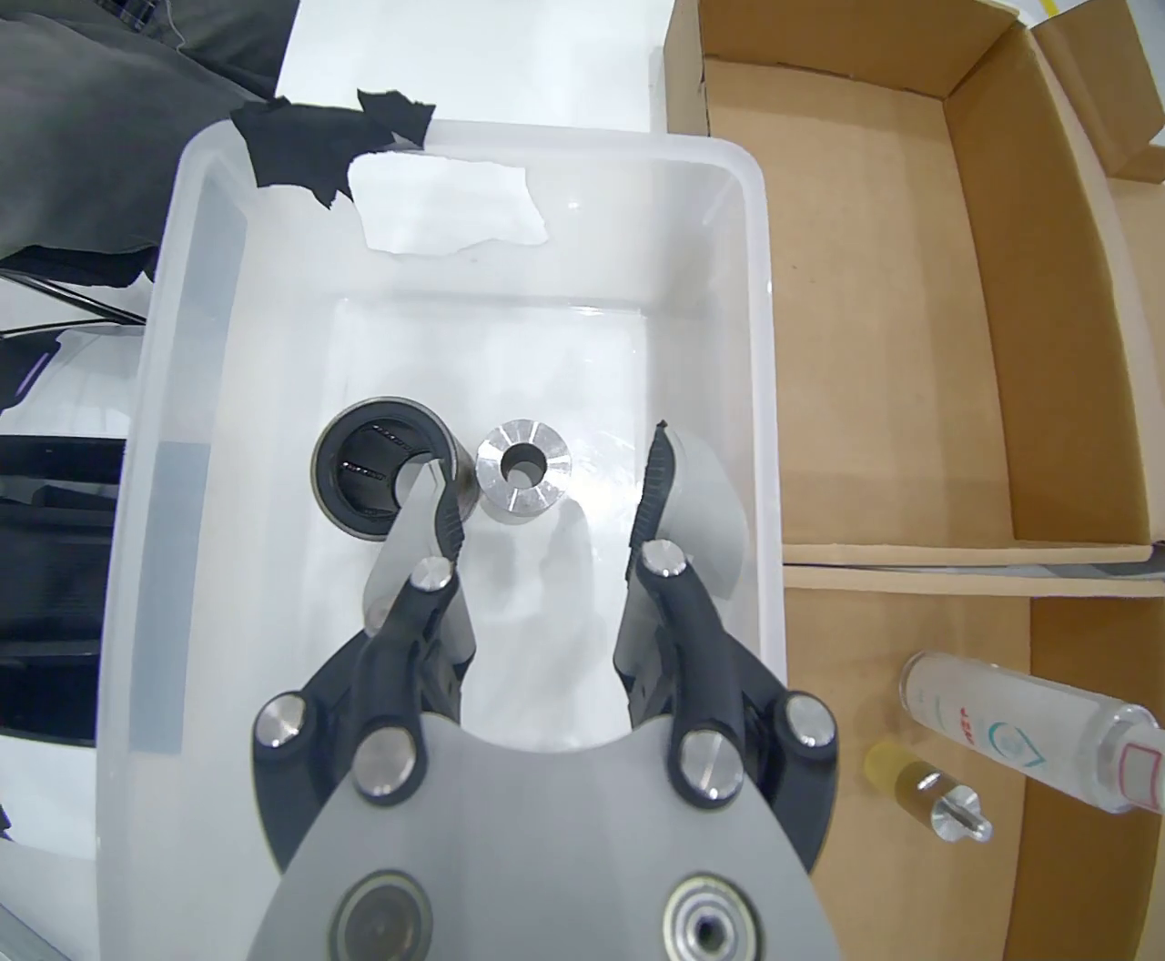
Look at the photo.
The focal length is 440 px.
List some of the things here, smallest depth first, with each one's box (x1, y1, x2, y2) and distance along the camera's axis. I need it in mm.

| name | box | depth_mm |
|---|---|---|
| silver metal cylinder | [311, 397, 479, 541] | 176 |
| silver metal cylinder | [476, 420, 572, 522] | 185 |
| translucent plastic bin | [97, 123, 785, 961] | 232 |
| cardboard box | [664, 0, 1165, 566] | 249 |

